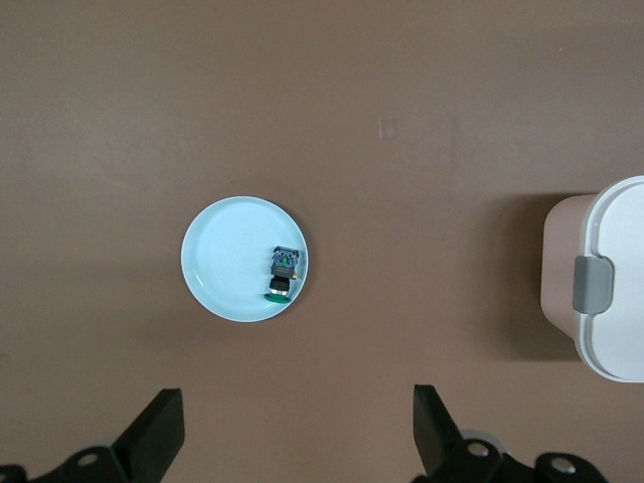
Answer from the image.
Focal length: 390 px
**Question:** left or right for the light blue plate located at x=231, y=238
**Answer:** left

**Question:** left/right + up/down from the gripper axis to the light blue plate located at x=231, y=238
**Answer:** left 12.8 centimetres; up 3.6 centimetres

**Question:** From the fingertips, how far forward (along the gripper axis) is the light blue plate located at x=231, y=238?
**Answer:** approx. 41.4 centimetres

